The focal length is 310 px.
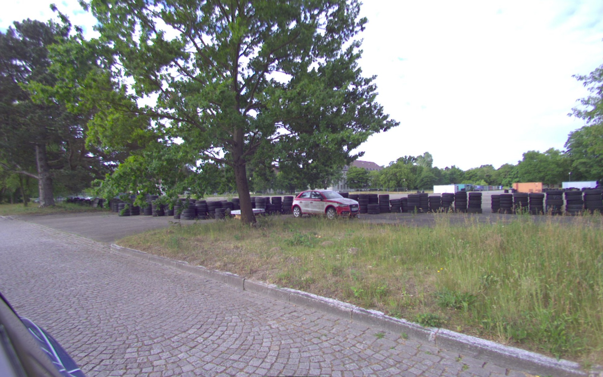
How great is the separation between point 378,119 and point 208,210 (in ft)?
39.2

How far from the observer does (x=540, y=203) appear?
14910mm

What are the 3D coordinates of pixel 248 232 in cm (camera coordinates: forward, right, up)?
(907, -141, -127)

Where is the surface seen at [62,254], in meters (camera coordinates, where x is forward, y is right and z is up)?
(8.32, -6.22, -1.73)

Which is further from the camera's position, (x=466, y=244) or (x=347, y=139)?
(x=347, y=139)

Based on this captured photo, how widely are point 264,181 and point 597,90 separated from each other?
12.3 meters

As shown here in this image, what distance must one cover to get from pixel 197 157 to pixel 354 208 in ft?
30.8

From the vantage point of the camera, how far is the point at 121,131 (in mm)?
9630

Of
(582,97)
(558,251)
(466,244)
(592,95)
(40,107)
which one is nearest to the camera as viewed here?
(558,251)

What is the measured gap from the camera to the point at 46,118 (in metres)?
25.1

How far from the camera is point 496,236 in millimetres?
5523

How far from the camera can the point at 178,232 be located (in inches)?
364

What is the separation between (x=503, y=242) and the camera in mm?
4961

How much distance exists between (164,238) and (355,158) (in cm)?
636

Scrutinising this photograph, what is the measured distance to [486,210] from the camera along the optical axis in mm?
18566

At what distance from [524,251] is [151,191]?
41.7 feet

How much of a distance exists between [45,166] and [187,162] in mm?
28384

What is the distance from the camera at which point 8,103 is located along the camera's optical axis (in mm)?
25387

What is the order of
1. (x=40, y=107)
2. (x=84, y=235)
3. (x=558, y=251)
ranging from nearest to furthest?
1. (x=558, y=251)
2. (x=84, y=235)
3. (x=40, y=107)

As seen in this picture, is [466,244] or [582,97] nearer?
[466,244]

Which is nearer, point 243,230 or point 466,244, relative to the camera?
point 466,244

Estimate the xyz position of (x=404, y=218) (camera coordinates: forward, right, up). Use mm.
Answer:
(15329, 5254, -1458)

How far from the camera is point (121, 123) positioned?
34.4 ft
